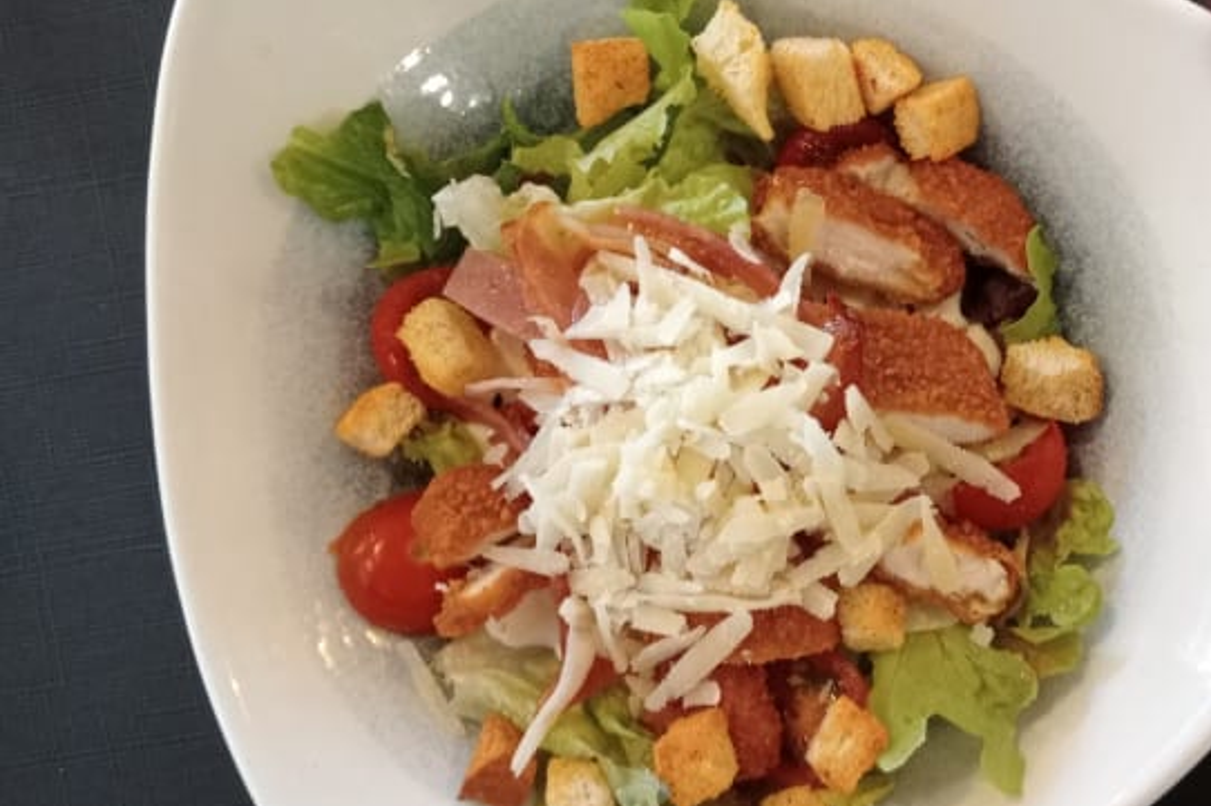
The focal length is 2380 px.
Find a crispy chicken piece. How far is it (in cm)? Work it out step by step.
Pixel: (856, 235)
Edge pixels: (756, 193), (961, 280)
Size in pixels = √((961 - 756)² + (280 - 193)²) = 223 px
Real size ≈ 4.7 cm
Distance = focal length · real size / size in pixels = 2380 · 4.7 / 223 = 50.2 cm
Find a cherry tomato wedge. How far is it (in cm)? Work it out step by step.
Pixel: (394, 320)
Edge pixels: (405, 387), (409, 273)
Size in pixels = √((409 - 405)² + (387 - 273)²) = 114 px
Real size ≈ 2.4 cm
Distance = focal length · real size / size in pixels = 2380 · 2.4 / 114 = 50.1 cm
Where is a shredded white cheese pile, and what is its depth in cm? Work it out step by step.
Pixel: (704, 476)
Edge pixels: (494, 561), (856, 391)
Size in pixels = √((856 - 494)² + (561 - 391)²) = 400 px
Real size ≈ 8.1 cm
Distance = focal length · real size / size in pixels = 2380 · 8.1 / 400 = 48.2 cm
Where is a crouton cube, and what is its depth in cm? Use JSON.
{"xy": [736, 65], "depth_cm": 49.0}
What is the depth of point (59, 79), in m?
0.553
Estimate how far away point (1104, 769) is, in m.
0.465
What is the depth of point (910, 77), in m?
0.492
